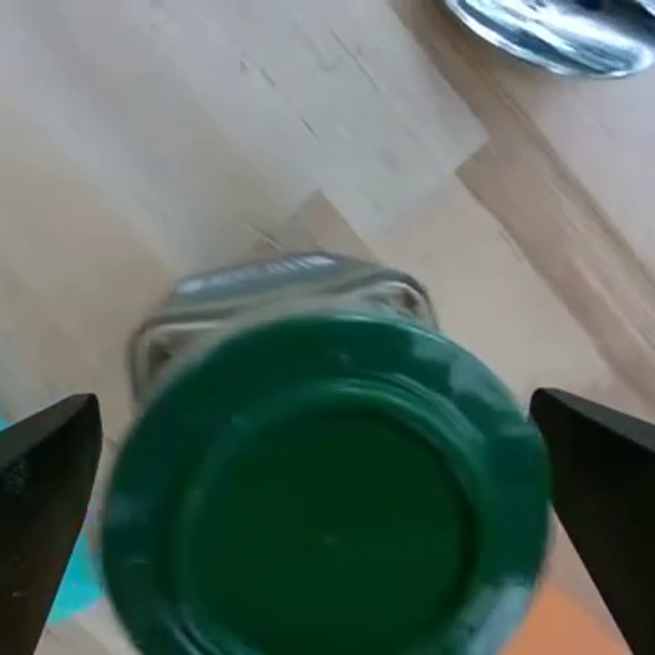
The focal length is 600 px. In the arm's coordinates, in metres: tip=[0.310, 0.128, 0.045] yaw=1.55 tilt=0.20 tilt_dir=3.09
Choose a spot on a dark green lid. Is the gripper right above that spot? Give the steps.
Dark green lid: at (328, 483)
Where the gripper would land: (330, 425)
Error right in the image ≈ -0.005 m
Error up in the image ≈ 0.011 m (as if seen from straight overhead; perspective puts the point's pixel below the landing spot)
Image right, in the arm's axes = (cos(yaw), sin(yaw)) = (cos(1.55), sin(1.55)) = (0.021, 1.000)
Image up, in the arm's axes = (-sin(yaw), cos(yaw)) = (-1.000, 0.021)
Move = error right * image right + error up * image up = -0.005 * (0.021, 1.000) + 0.011 * (-1.000, 0.021) = (-0.011, -0.005) m
New position = tip + move = (0.310, 0.128) + (-0.011, -0.005) = (0.299, 0.123) m
Length of the move = sqrt((-0.011)^2 + (-0.005)^2) = 0.012 m
Lined up (within 0.02 m)? 0.012 < 0.02, so yes
